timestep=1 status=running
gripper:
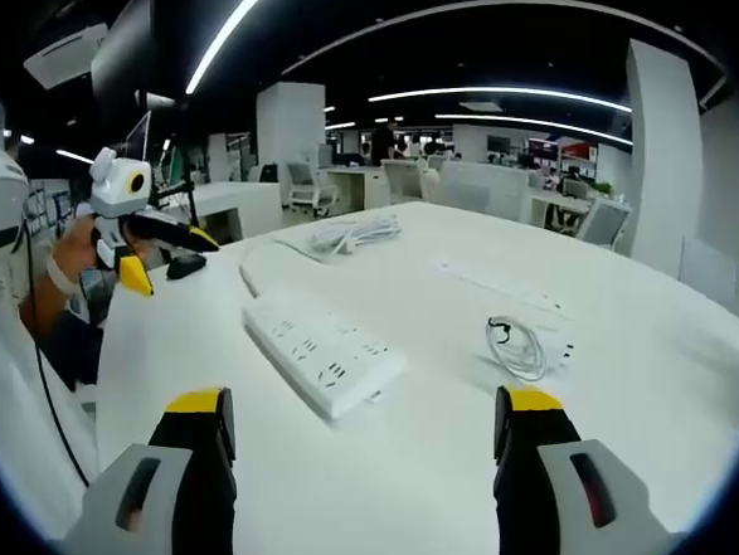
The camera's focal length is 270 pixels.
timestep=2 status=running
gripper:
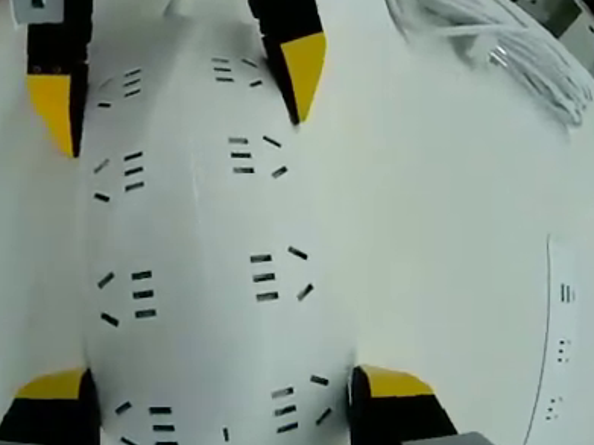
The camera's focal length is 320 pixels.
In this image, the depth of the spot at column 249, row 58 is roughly 144 millimeters.
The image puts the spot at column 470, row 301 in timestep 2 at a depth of 154 millimeters.
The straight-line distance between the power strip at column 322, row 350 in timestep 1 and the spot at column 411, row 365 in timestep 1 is 94 millimeters.
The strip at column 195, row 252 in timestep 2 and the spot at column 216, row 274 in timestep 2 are 10 millimeters apart.
